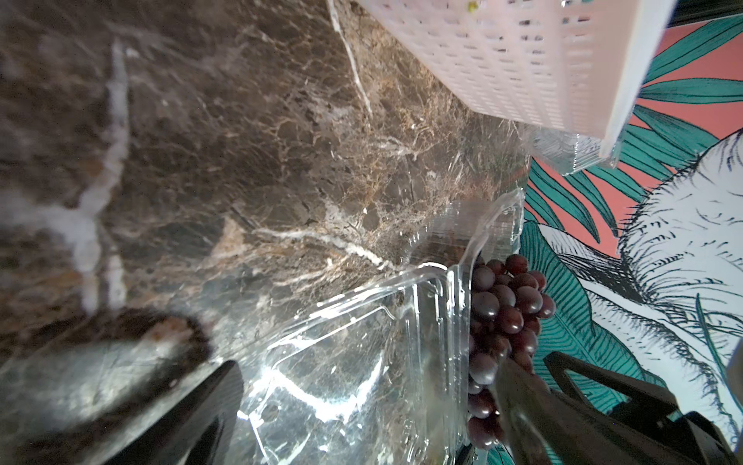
Left/right direction to push the container near (x=357, y=394) to the white basket near (x=545, y=63): right.
The way the container near (x=357, y=394) must go, vertically in the frame, to land at the white basket near (x=545, y=63) is up.
Pushing the white basket near (x=545, y=63) to the container near (x=357, y=394) moves it, in depth from the camera, farther
